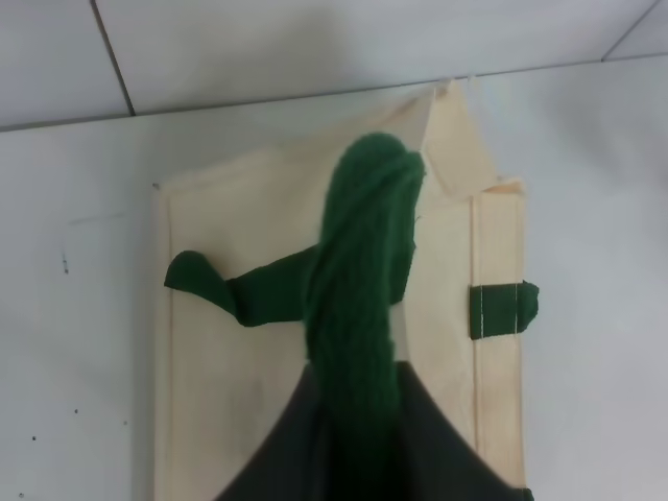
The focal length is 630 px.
In this image, the depth of the spot at (79, 213) is roughly 34.7 cm.
In this image, the depth of the spot at (550, 305) is roughly 37.8 cm.
In this image, the depth of the spot at (27, 360) is roughly 32.4 cm.
In this image, the depth of the spot at (574, 401) is roughly 36.7 cm.
In this image, the depth of the spot at (125, 315) is roughly 33.8 cm.
In this image, the depth of the spot at (129, 254) is roughly 34.6 cm.
